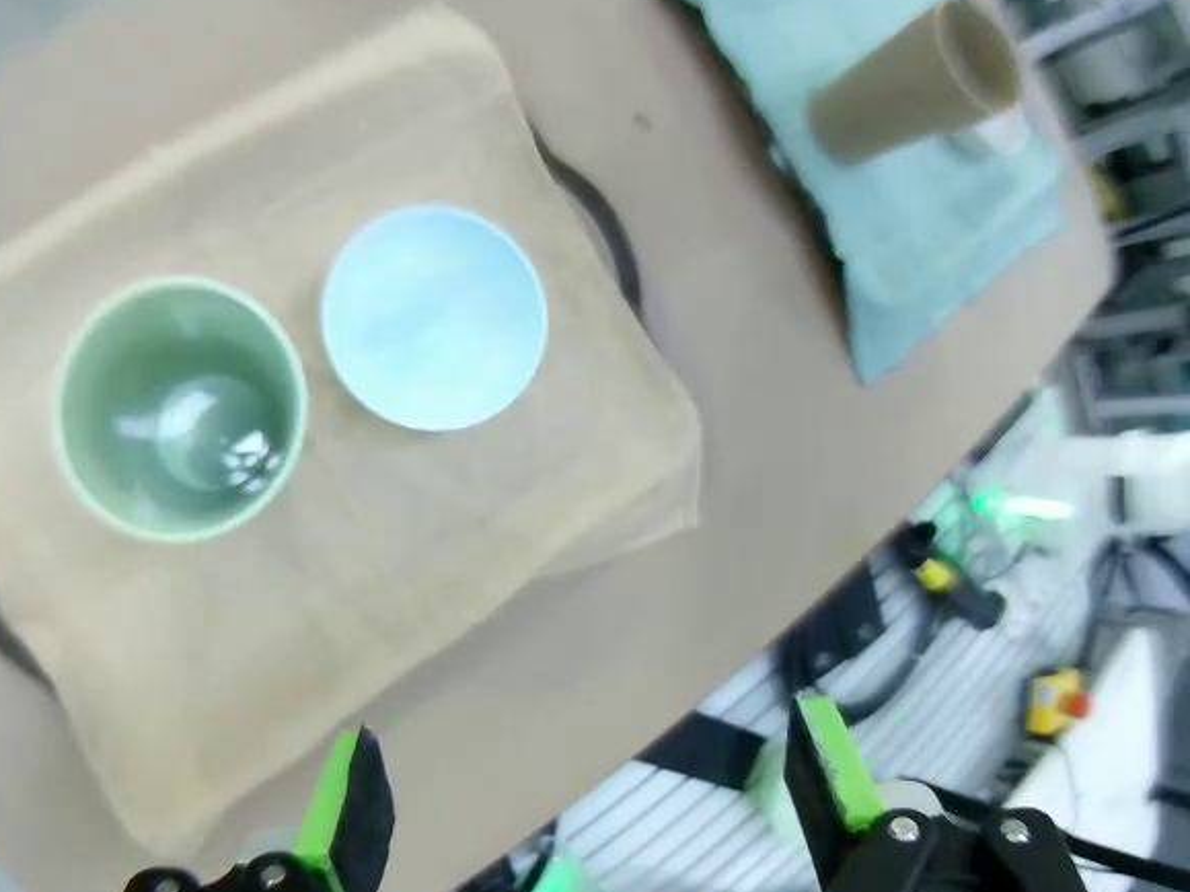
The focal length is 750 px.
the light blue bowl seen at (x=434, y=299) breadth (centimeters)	11.2
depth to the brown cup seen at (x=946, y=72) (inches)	14.4
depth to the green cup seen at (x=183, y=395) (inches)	14.2
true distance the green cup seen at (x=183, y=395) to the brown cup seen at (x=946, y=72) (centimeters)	48.7
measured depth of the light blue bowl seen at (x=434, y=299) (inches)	14.3
